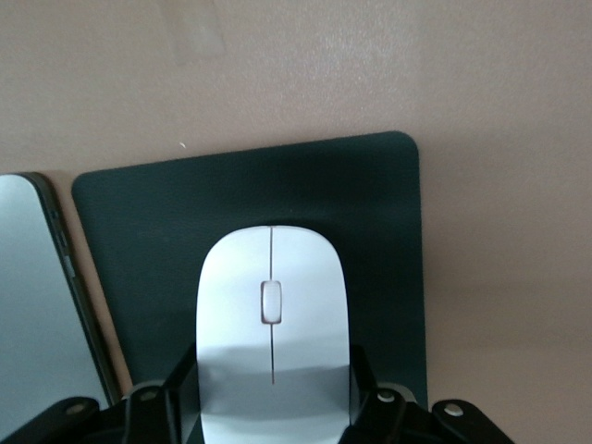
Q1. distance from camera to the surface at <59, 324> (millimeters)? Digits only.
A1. 182

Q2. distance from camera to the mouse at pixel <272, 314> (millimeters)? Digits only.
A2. 130

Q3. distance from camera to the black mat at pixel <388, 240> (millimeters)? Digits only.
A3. 167

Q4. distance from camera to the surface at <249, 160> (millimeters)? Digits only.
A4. 160

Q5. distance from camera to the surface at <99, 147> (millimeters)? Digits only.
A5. 163

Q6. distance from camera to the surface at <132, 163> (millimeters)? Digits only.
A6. 165

